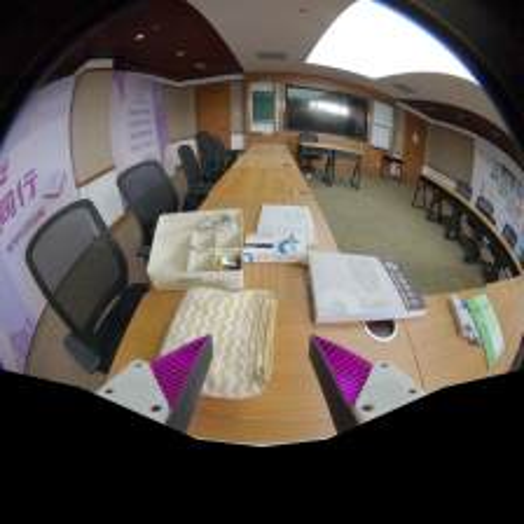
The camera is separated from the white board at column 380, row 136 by 4.20 m.
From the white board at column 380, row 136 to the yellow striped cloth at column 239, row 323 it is 6.26 m.
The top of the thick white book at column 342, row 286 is 0.03 m above the table.
